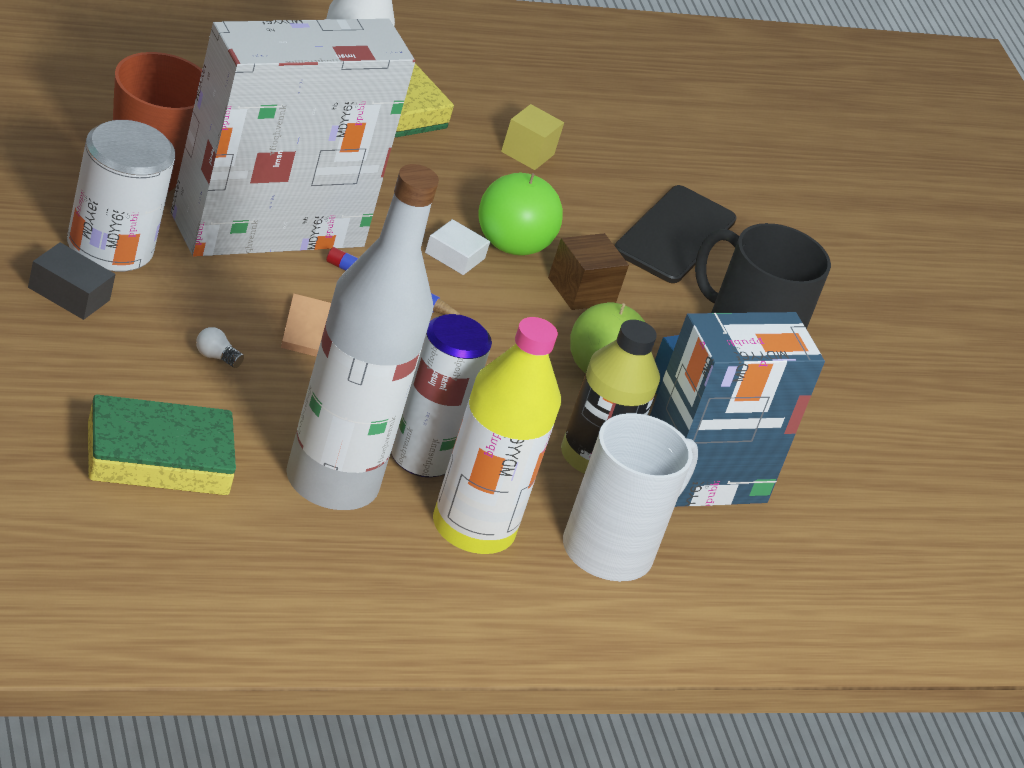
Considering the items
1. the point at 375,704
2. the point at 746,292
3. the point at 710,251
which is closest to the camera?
the point at 375,704

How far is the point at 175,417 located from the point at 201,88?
0.320 m

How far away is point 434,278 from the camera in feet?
8.674

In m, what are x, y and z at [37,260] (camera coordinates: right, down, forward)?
(-0.390, -0.101, 2.479)

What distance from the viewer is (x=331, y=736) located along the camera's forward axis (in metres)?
3.471

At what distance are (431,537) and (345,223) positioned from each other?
36.7cm

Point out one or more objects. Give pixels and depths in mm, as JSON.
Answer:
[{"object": "mug", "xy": [628, 496], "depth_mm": 2340}, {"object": "bottle", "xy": [500, 444], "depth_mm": 2310}]

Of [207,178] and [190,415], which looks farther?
[207,178]

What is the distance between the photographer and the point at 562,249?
8.723ft

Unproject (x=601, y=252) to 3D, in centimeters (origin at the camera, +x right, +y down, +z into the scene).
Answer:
(7.9, -11.6, 265.7)

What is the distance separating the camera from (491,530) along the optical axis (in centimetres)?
236.5

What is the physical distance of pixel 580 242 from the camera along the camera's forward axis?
2660 millimetres

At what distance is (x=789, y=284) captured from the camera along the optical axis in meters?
2.583

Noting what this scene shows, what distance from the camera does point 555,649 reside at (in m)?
2.316

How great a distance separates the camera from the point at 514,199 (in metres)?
2.656

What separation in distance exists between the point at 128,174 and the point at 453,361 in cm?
33.0

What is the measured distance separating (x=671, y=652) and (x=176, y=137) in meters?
0.636
